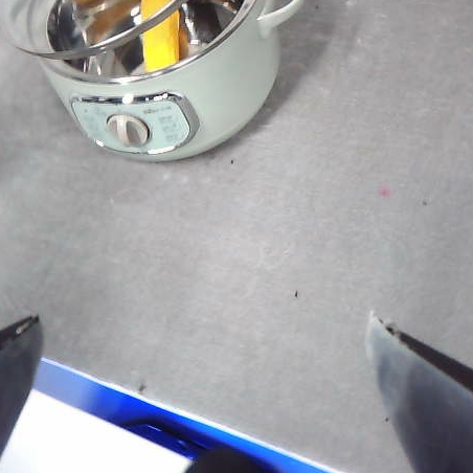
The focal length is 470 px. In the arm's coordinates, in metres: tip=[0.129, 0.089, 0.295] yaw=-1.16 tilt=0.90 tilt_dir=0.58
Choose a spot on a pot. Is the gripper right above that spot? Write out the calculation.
Pot: pixel (217, 93)
Going straight down, the gripper lands at: (282, 441)
Gap right in the picture ~ -0.035 m
Gap up in the picture ~ 0.288 m
Picture right, in the arm's axes = (cos(yaw), sin(yaw)) = (cos(-1.16), sin(-1.16)) = (0.399, -0.917)
Picture up, in the arm's axes = (-sin(yaw), cos(yaw)) = (0.917, 0.399)
Move = gap right * picture right + gap up * picture up = -0.035 * (0.399, -0.917) + 0.288 * (0.917, 0.399) = (0.250, 0.147) m
Goal = tip + move = (0.129, 0.089) + (0.250, 0.147) = (0.379, 0.236) m
Length of the move = sqrt(0.250**2 + 0.147**2) = 0.290 m
Lined up (within 0.02 m)? 0.290 >= 0.02, so no
